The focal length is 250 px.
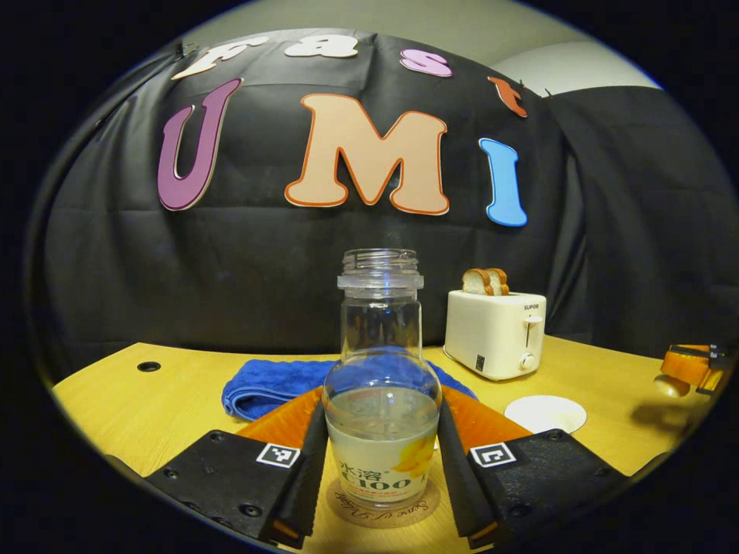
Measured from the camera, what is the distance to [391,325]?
4.08 inches

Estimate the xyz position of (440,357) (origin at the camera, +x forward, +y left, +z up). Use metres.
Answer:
(0.504, -0.157, -0.204)

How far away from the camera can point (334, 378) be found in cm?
11.0

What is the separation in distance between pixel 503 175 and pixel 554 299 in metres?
0.499

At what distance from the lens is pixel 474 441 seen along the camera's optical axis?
0.071 meters

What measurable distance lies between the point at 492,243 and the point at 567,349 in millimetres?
388

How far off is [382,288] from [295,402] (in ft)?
0.284

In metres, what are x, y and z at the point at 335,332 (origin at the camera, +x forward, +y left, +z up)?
(0.497, 0.072, -0.132)

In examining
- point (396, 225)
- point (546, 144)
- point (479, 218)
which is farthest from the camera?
point (546, 144)

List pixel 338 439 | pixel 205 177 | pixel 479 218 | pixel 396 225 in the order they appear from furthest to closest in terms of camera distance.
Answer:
pixel 479 218 > pixel 396 225 > pixel 205 177 > pixel 338 439

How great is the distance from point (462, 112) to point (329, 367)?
2.652 ft

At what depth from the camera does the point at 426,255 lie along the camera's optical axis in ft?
1.702

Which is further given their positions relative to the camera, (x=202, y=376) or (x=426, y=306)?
(x=426, y=306)

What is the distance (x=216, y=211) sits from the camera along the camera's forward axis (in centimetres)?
40.8

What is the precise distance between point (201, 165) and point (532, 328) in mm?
663

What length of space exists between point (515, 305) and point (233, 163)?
606mm

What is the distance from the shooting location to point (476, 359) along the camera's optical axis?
0.390 metres

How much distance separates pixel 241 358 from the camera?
1.475 feet

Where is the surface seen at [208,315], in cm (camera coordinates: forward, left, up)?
(43.6, 34.4, -8.9)

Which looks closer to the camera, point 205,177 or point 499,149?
point 205,177

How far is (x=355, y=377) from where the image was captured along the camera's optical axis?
103 mm

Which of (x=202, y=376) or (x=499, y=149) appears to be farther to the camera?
(x=499, y=149)

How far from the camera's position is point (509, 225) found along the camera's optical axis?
584mm
